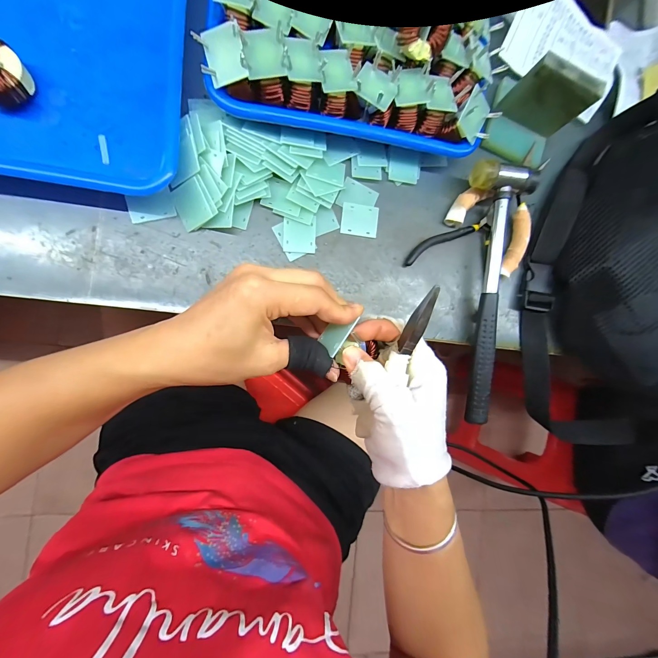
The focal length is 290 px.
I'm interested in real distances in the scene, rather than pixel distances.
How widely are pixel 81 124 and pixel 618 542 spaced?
40.09 inches

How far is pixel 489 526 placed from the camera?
111.7cm

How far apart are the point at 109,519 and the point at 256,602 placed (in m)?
0.167

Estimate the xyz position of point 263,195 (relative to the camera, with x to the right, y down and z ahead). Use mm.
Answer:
(-57, -116, 253)

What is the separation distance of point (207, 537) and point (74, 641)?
0.093 metres

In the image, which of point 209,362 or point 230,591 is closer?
point 209,362

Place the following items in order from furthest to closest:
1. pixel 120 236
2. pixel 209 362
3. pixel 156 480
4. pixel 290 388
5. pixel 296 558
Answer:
1. pixel 290 388
2. pixel 156 480
3. pixel 296 558
4. pixel 120 236
5. pixel 209 362

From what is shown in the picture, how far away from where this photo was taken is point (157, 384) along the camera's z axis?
0.177m

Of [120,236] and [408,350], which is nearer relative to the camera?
[408,350]

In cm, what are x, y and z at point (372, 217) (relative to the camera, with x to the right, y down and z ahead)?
(4.2, -10.7, 27.7)

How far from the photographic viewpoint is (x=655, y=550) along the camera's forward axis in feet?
1.673

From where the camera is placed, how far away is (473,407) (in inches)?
11.08

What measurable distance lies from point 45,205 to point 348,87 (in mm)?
259

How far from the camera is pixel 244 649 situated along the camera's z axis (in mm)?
168

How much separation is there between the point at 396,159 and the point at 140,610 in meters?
0.390

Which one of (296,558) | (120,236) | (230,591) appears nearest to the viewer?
(230,591)

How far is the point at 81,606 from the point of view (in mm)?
156

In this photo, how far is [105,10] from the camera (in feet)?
0.777

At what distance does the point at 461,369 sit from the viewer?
1.064 m

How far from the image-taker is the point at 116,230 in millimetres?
239

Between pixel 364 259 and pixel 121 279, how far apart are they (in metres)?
0.209

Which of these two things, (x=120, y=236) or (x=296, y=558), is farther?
(x=296, y=558)

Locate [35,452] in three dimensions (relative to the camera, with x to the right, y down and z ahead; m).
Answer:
(-0.190, 0.080, 0.187)
